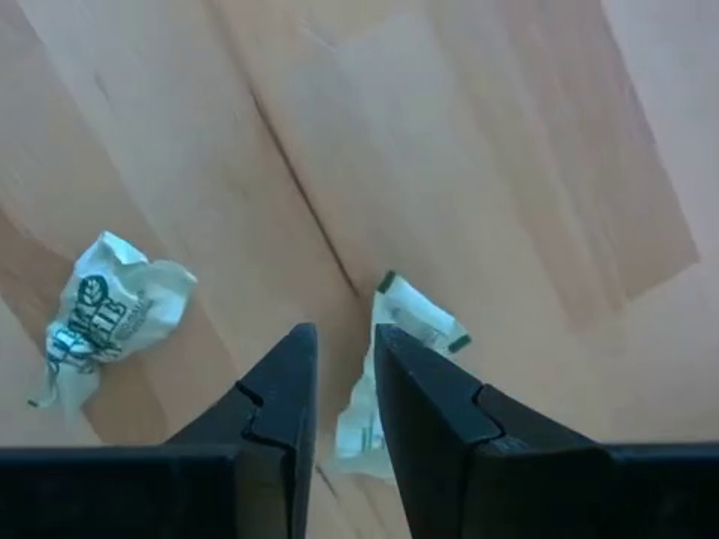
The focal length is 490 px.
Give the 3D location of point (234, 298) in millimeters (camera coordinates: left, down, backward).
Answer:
(33, 8, -128)

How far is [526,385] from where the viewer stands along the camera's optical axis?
0.481 ft

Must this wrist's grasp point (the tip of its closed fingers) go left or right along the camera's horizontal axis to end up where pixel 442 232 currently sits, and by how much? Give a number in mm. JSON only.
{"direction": "right", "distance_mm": 23}

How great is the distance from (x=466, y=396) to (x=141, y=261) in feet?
0.264

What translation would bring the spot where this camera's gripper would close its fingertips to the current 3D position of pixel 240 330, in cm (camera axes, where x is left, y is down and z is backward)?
(3.2, -0.2, -2.0)

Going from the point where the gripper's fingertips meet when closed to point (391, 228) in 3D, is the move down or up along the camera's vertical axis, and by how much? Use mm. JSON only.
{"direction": "up", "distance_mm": 29}

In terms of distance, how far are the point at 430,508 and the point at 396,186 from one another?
0.261 feet

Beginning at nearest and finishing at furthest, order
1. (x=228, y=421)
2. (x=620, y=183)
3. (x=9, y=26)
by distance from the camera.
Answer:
1. (x=228, y=421)
2. (x=9, y=26)
3. (x=620, y=183)

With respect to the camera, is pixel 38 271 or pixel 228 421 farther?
pixel 38 271

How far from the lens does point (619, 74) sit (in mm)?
137

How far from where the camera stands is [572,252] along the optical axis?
0.143 metres

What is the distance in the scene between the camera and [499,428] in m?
0.066

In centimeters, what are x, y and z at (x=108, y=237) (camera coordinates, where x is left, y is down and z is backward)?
(5.9, -0.8, -11.0)

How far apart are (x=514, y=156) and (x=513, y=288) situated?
0.036 m

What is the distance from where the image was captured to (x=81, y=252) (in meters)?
0.119

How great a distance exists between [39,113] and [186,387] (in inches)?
3.12

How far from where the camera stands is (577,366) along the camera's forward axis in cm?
14.8

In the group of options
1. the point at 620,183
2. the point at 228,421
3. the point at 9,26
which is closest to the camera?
the point at 228,421

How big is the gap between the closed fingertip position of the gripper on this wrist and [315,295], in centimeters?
2.7

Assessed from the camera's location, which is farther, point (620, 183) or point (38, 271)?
point (620, 183)

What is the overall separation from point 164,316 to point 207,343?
1.5 cm

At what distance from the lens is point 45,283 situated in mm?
118

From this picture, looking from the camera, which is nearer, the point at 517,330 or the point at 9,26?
the point at 9,26

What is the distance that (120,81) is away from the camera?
0.114 meters

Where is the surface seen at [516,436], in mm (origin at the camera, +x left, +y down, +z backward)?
(-20, 21, -64)

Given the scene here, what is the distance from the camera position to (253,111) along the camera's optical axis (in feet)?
0.398

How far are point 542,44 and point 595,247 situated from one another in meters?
0.057
